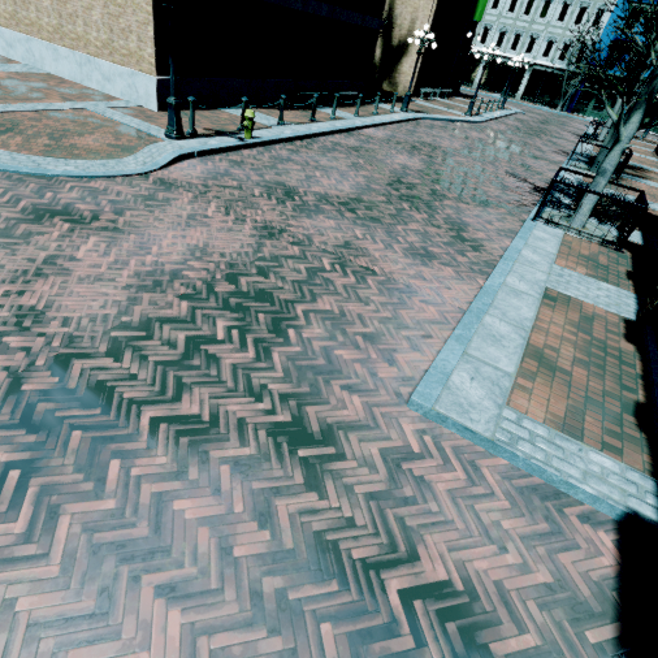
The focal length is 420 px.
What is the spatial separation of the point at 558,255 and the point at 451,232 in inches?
87.7

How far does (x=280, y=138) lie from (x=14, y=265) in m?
9.21

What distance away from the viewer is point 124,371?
161 inches

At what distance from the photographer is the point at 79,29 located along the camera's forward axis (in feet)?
41.8

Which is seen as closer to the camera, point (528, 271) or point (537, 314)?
point (537, 314)

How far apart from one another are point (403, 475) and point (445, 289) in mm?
3916

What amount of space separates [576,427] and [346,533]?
2944 mm

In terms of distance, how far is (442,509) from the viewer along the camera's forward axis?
3.53m

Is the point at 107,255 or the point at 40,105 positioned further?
the point at 40,105

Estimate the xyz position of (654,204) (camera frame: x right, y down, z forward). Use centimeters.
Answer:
(1124, -427, 1483)

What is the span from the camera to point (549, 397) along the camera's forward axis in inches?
192

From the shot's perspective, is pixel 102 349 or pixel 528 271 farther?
pixel 528 271

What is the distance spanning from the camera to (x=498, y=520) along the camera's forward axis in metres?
3.54

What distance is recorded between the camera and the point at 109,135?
9714 mm

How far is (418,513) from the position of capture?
3.45m

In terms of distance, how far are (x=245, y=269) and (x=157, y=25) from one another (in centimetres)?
977

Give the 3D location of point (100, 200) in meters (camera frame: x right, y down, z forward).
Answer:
(-3.92, -2.20, 7.13)

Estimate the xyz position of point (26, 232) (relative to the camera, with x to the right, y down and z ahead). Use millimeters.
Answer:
(-4295, -1373, 5849)

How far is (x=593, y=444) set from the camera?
14.3 feet

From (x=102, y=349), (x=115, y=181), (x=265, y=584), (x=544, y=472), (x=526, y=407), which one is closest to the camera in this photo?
(x=265, y=584)

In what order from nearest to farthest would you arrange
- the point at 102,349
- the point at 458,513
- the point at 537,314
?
the point at 458,513 < the point at 102,349 < the point at 537,314

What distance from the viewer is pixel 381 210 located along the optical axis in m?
9.48

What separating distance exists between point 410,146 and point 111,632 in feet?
54.6
